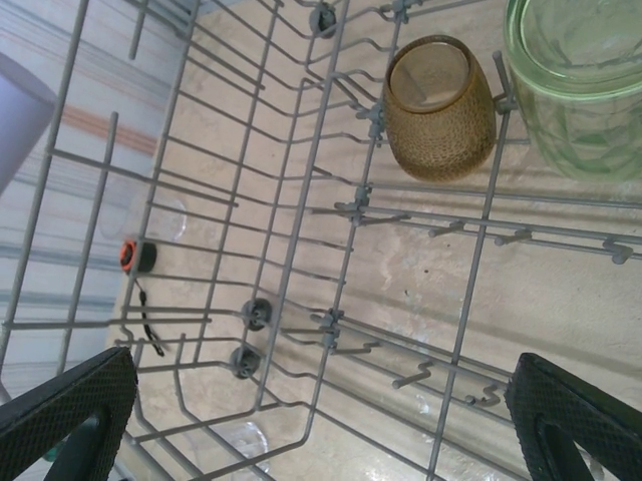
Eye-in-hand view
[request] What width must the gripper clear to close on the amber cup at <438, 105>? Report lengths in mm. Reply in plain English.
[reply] To grasp the amber cup at <438, 105>, the gripper must open about 64 millimetres.
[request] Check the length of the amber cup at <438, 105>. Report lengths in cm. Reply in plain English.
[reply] The length of the amber cup at <438, 105> is about 9.3 centimetres.
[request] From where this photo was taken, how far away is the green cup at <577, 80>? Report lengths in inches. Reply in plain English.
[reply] The green cup at <577, 80> is at a depth of 5.1 inches.
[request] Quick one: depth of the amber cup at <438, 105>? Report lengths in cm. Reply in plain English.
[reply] Looking through the camera, the amber cup at <438, 105> is about 21.6 centimetres away.
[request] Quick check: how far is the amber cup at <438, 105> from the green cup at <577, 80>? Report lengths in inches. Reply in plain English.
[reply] The real-world distance between the amber cup at <438, 105> and the green cup at <577, 80> is approximately 3.6 inches.
